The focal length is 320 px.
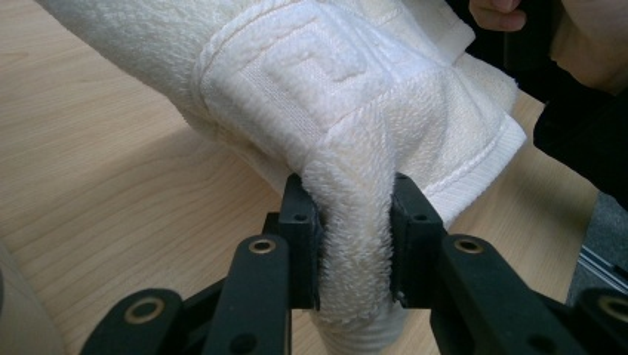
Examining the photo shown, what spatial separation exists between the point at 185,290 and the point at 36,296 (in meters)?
0.069

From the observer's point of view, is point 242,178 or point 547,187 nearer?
point 242,178

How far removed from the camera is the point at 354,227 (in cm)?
8.4

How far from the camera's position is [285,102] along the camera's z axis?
0.083 m

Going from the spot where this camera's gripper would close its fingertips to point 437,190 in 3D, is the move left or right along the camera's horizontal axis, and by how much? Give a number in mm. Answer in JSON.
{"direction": "right", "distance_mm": 36}

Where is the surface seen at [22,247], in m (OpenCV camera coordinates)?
(-0.154, 0.037, 0.168)

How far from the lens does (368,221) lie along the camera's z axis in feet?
0.275

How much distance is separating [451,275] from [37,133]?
261 mm

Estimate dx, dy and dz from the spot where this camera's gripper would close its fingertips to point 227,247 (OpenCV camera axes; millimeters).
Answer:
(-61, 39, 77)

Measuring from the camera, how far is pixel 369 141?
86 millimetres

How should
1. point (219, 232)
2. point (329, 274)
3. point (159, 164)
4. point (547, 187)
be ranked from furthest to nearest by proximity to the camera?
1. point (547, 187)
2. point (159, 164)
3. point (219, 232)
4. point (329, 274)

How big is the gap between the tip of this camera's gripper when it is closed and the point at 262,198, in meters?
0.112

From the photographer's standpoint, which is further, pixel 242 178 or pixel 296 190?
pixel 242 178

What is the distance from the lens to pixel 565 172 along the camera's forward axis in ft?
0.961

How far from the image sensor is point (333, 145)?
82 millimetres

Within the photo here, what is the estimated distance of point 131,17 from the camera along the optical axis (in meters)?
0.082

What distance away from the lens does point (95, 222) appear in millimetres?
183

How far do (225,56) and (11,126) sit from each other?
219mm

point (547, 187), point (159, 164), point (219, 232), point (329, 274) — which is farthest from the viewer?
point (547, 187)

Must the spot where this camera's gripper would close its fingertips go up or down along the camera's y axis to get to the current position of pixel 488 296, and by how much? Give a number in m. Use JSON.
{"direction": "down", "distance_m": 0.018}

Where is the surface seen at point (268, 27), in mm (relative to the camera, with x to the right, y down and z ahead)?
(-12, -40, 86)

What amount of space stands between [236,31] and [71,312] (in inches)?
6.28

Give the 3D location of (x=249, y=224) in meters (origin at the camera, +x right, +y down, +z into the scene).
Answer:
(-0.040, 0.029, 0.201)

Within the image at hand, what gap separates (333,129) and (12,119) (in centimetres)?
24.7

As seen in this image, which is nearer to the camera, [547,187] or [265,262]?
[265,262]

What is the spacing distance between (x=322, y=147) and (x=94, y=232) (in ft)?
0.538

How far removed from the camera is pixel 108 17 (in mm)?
83
